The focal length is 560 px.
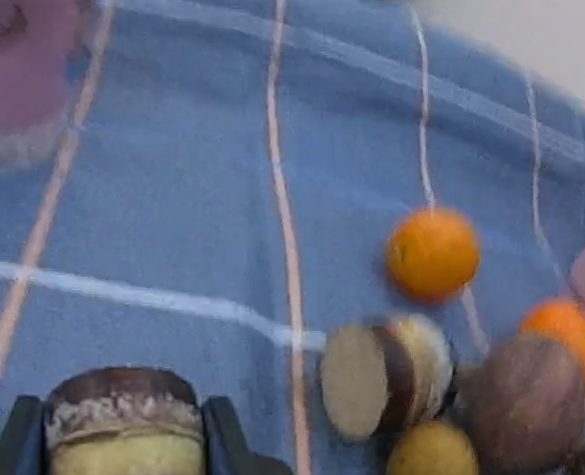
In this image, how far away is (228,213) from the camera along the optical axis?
0.693 ft

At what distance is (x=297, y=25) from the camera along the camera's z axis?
291mm

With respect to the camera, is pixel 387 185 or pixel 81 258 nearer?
pixel 81 258

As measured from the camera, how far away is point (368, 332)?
0.153 metres

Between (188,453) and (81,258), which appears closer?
(188,453)

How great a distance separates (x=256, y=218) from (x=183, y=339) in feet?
0.236

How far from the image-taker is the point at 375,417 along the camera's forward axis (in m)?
0.146

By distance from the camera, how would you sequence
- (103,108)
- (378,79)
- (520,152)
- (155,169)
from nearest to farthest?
(155,169) < (103,108) < (378,79) < (520,152)

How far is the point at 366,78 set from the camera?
0.986 ft

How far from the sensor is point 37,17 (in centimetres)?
14.7

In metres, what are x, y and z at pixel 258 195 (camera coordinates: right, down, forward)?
(-0.014, -0.017, 0.227)

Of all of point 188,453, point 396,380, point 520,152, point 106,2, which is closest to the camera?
point 188,453

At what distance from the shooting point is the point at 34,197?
0.586 feet

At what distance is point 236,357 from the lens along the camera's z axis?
0.162 meters

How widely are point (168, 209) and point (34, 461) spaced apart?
12.2 cm

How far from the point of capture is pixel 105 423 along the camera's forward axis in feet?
0.302

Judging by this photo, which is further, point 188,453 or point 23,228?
point 23,228

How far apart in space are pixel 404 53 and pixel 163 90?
0.475 ft

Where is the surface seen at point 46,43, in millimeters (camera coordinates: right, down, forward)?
(-74, -64, 157)

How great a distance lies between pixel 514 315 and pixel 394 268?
0.255 ft

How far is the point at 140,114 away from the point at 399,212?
0.429 ft

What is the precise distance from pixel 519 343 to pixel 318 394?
0.067 meters

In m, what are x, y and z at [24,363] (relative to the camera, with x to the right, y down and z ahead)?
(-0.068, 0.033, 0.129)
